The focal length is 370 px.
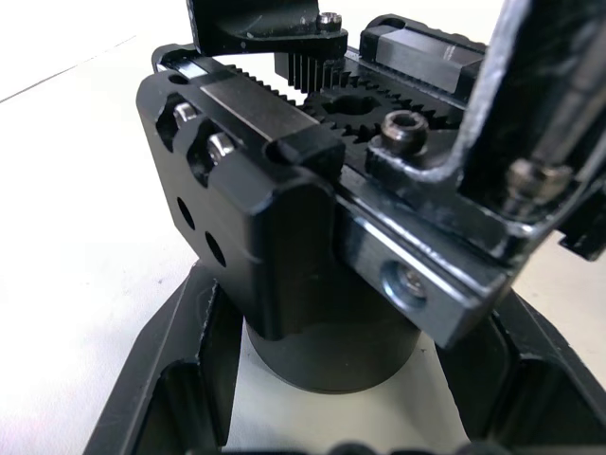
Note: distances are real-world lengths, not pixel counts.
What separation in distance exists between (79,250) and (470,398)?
0.352 feet

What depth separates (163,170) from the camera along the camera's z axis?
0.197 feet

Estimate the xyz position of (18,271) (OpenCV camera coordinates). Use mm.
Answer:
(-80, 12, 105)

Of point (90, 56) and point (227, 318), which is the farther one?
point (90, 56)

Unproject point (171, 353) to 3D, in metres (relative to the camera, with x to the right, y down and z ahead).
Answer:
(-0.019, 0.019, 0.056)

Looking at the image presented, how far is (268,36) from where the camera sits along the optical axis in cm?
6.8

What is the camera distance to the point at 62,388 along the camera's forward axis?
83 millimetres

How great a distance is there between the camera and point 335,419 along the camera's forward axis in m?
0.082

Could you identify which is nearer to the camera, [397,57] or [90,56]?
[397,57]

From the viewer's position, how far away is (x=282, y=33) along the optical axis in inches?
2.70

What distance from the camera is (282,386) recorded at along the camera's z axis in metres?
0.086

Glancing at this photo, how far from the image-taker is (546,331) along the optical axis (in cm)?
5.9

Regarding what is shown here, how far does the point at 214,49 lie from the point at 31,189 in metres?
0.101

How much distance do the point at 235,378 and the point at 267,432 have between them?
0.018 metres

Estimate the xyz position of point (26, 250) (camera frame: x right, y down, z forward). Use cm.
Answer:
(-8.1, 0.6, 11.0)

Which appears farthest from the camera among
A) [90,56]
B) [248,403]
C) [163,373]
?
[90,56]

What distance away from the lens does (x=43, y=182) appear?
5.13 inches

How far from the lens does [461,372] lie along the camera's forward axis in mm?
70

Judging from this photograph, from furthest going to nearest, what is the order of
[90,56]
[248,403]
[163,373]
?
[90,56]
[248,403]
[163,373]

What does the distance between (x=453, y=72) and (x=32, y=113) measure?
18.1cm

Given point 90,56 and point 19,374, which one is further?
point 90,56

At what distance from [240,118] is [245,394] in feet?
0.209

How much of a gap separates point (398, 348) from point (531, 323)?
25 mm
